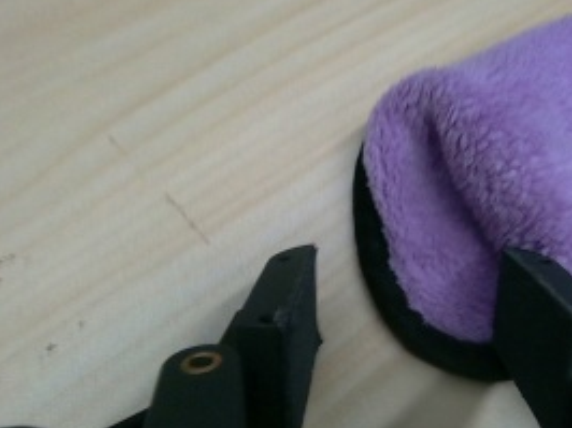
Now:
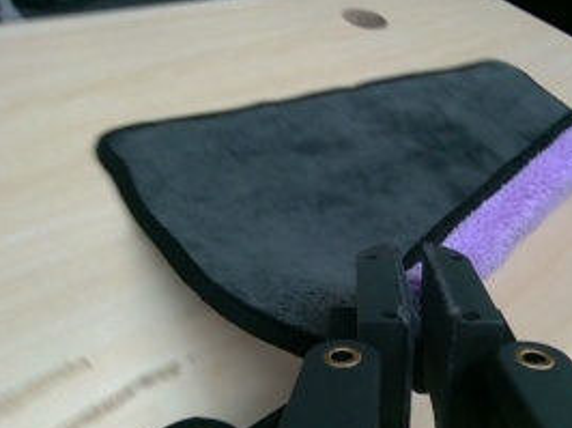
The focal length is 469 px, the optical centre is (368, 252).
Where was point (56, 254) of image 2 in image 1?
out of view
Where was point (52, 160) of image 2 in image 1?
out of view
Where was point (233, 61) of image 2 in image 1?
out of view
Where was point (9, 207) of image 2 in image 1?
out of view
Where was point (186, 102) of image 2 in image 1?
out of view
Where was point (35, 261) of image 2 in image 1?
out of view
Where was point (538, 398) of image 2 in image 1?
on the gripper
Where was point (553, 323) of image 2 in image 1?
out of view
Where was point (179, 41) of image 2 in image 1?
out of view
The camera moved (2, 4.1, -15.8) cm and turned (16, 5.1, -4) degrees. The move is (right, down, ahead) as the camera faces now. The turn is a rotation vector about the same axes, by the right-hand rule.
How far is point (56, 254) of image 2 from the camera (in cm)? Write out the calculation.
Match in image 1: out of view, so can't triangulate
Depth ≈ 23.8 cm
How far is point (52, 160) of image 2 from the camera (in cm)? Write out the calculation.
Match in image 1: out of view, so can't triangulate
Depth ≈ 28.0 cm
